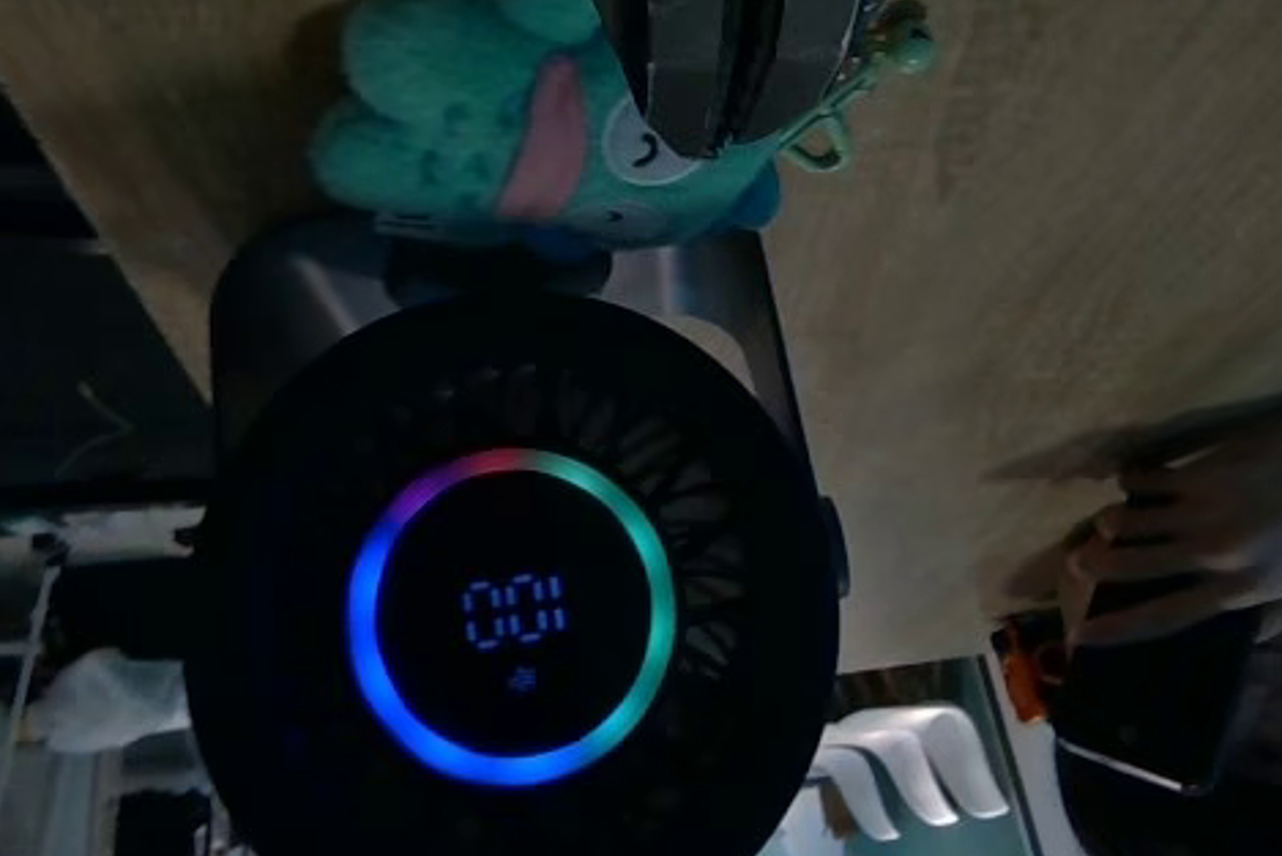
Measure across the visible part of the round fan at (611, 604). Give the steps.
Physical span ≈ 13.7 cm
Edges: (209, 599), (835, 607)
Apparent span = √((835 - 209)² + (607 - 599)²) = 626 px
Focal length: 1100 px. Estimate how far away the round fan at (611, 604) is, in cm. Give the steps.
Depth = focal length · physical span / apparent span = 1100 · 13.7 / 626 = 24.1 cm
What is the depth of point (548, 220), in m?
0.251
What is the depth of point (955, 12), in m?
0.263
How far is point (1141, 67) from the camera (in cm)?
29.3
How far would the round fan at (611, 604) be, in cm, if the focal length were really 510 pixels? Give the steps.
Depth = focal length · physical span / apparent span = 510 · 13.7 / 626 = 11.2 cm
